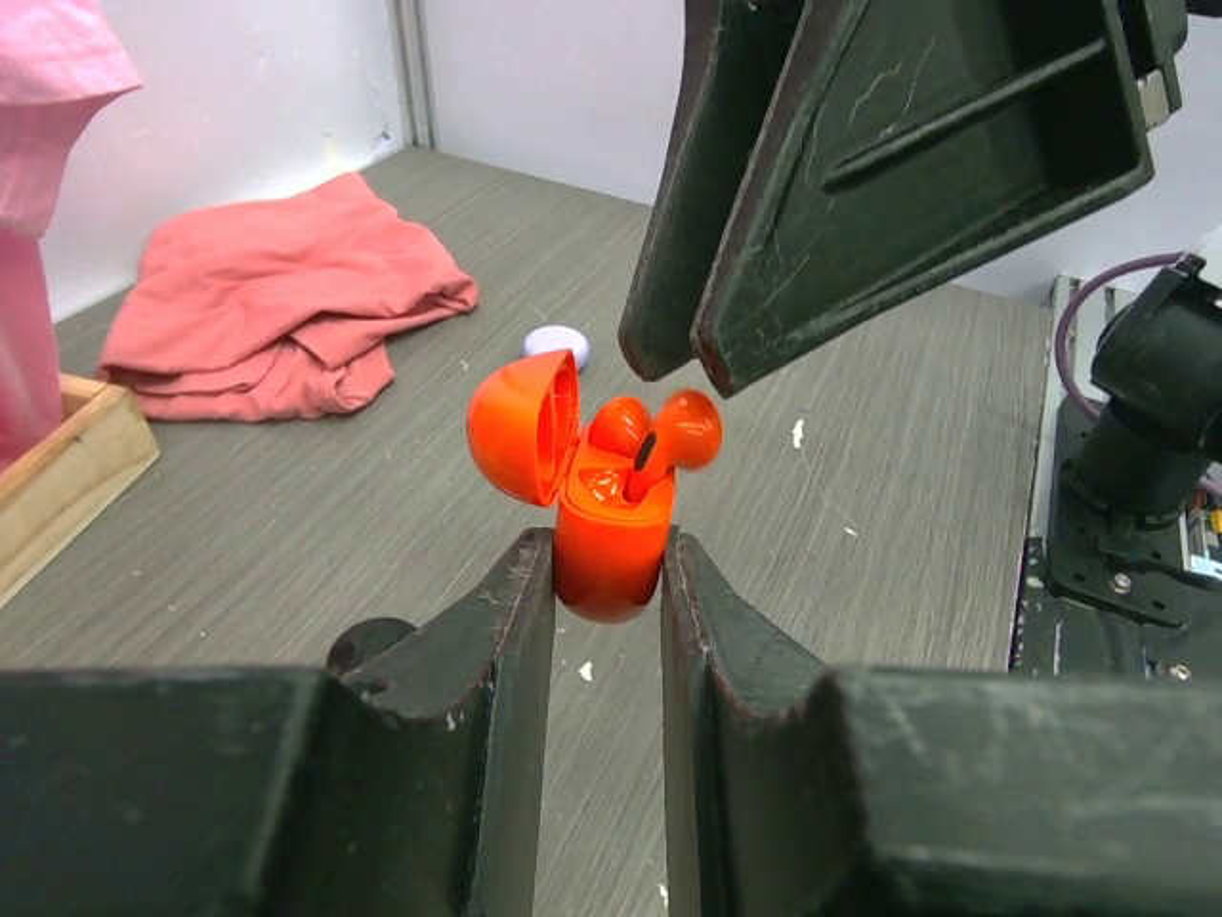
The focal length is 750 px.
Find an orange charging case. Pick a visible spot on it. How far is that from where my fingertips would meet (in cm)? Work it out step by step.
Where the fingertips would meet: pixel (600, 546), depth ≈ 14.9 cm
Orange charging case: pixel (527, 440), depth ≈ 12.4 cm
Forward = object depth − fingertip depth = 12.4 − 14.9 = -2.5 cm
Right of the fingertips ≈ -1.2 cm
Down from the fingertips ≈ -2.0 cm
Distance = √(forward² + right² + down²) = √((-2.5)² + (-1.2)² + (-2.0)²) = 3.4 cm
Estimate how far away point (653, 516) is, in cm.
12.7
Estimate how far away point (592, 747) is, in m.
0.343
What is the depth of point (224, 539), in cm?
42.4
